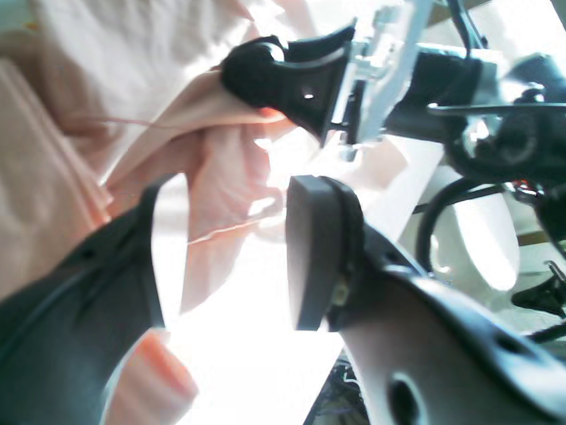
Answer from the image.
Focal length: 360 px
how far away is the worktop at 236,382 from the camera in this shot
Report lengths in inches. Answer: Roughly 8 inches.
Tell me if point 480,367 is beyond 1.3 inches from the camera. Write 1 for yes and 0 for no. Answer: 1
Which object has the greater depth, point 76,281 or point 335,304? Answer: Point 335,304, I'd say.
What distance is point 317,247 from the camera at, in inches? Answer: 3 inches.
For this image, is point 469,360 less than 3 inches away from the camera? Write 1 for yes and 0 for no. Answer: 1
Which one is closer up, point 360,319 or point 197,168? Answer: Going with point 360,319.
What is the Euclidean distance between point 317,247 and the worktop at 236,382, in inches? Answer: 6 inches
